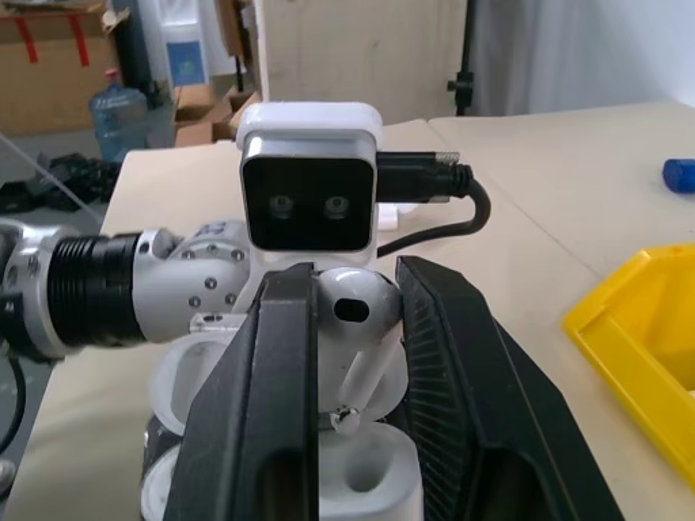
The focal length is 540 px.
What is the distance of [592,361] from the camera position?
322 mm

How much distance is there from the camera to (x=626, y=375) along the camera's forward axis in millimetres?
302

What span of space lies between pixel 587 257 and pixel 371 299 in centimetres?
42.0

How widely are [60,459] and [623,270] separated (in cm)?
33.2

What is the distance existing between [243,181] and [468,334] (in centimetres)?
10.9

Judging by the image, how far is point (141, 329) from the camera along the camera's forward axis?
0.828 ft

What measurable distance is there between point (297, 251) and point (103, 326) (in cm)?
12.2

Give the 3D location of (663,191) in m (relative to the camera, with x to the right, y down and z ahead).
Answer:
(0.334, -0.073, 0.574)

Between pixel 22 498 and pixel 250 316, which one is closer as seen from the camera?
pixel 250 316

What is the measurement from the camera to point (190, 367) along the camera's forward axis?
0.144m

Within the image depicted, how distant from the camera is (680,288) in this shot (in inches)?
13.00

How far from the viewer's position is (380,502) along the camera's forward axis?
0.368ft

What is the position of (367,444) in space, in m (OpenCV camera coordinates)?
(0.004, 0.038, 0.113)

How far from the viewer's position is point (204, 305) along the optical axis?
0.248 meters

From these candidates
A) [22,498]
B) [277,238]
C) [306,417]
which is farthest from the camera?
[22,498]

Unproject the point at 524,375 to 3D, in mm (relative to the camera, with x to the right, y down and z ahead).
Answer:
(22, 14, 69)

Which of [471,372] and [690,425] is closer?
[471,372]

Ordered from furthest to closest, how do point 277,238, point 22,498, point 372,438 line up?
point 22,498 > point 277,238 > point 372,438

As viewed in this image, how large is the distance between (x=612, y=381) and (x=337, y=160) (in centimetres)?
23.1

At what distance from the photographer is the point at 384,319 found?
98 mm

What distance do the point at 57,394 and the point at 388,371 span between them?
279 mm

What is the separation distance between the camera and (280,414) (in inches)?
2.41

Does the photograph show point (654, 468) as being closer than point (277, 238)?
No
